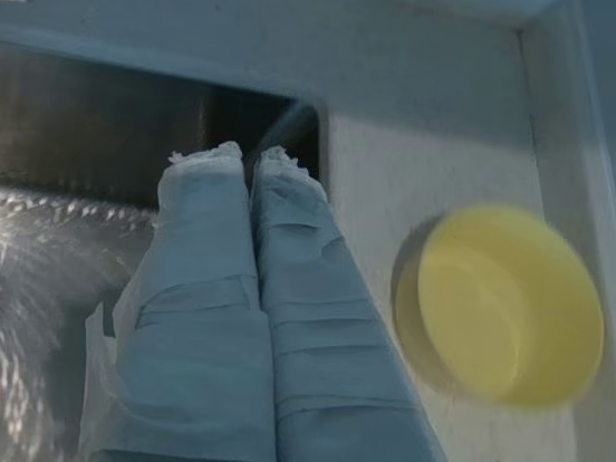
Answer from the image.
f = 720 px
Operator: Could you estimate how far the bowl at (506, 300) is from the camera?
(a) 49.6 cm
(b) 80.1 cm
(c) 30.7 cm
Robot: a
Operator: Pixel (518, 108) — depth?
(a) 57.5 cm
(b) 34.2 cm
Robot: a
Operator: How far off is pixel (0, 217) from whoever took this picture?
(a) 126.2 cm
(b) 60.0 cm
Robot: b
